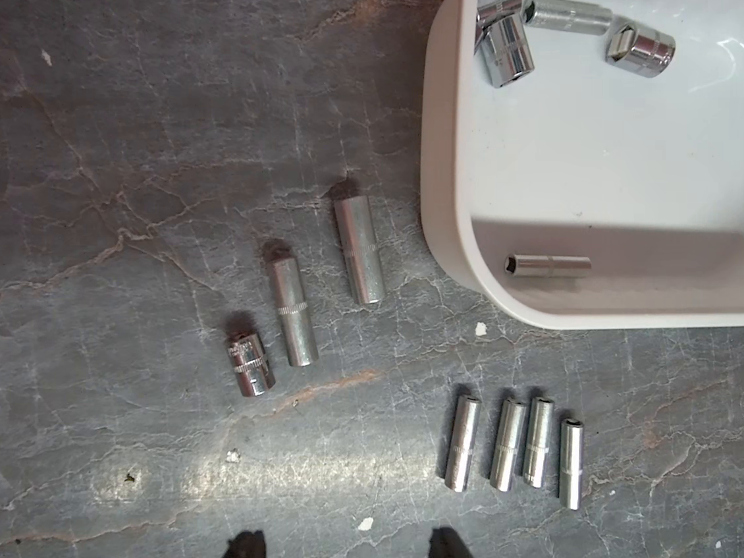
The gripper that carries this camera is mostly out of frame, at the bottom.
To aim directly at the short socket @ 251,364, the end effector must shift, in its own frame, down.
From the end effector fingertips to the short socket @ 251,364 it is 11.6 centimetres.
